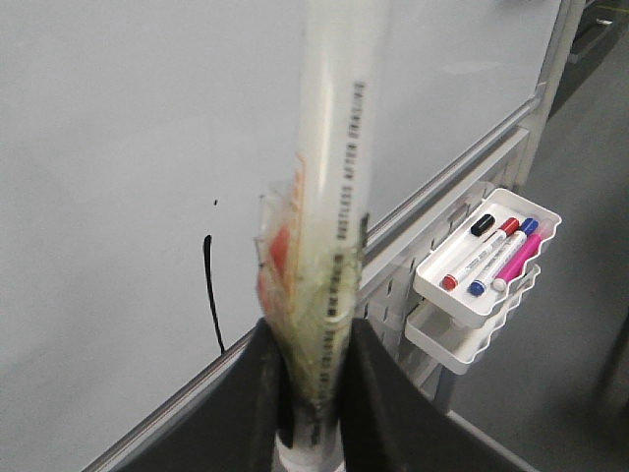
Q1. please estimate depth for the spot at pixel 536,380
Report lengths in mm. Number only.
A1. 1207

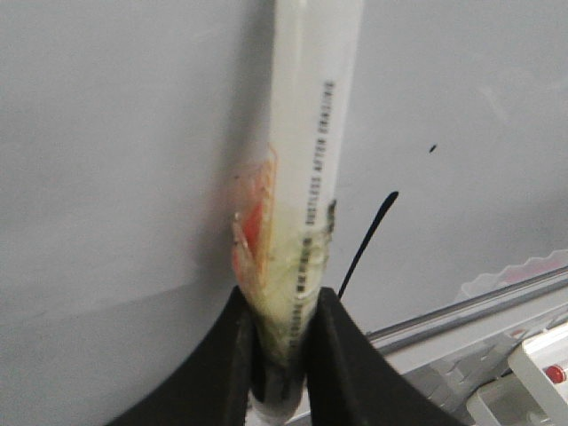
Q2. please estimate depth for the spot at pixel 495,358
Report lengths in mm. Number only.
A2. 401

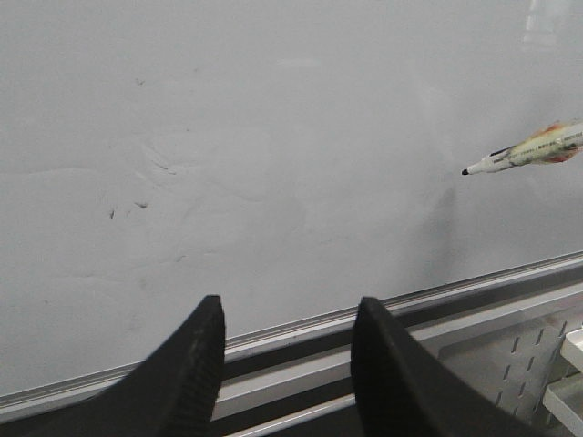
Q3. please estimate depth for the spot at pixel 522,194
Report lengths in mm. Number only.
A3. 412

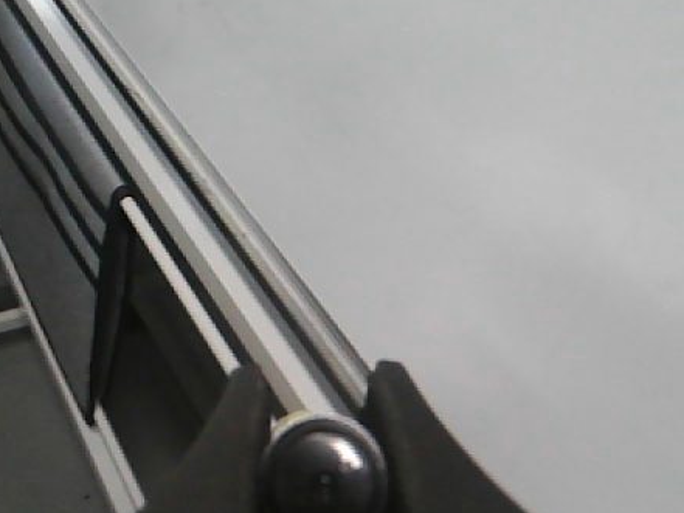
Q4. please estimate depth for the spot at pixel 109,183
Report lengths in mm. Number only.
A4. 548

